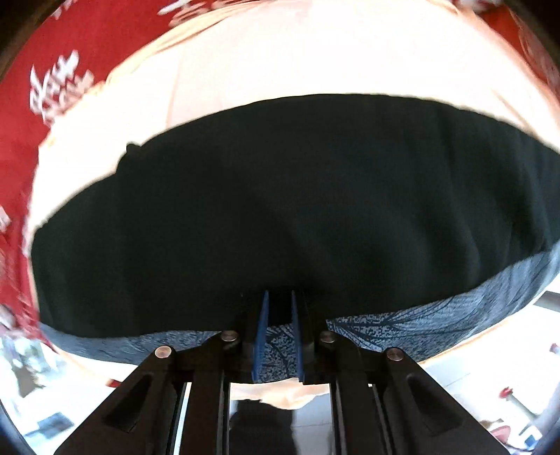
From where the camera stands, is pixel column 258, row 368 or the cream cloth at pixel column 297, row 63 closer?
Pixel column 258, row 368.
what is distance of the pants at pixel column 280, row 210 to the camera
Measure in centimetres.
12.2 centimetres.
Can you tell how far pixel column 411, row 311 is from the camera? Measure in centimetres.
11.8 centimetres.
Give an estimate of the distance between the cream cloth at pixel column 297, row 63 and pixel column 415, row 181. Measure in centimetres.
12.9 centimetres.
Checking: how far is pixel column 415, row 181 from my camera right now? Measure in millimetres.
114 millimetres.
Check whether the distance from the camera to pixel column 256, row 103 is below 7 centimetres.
Nope.
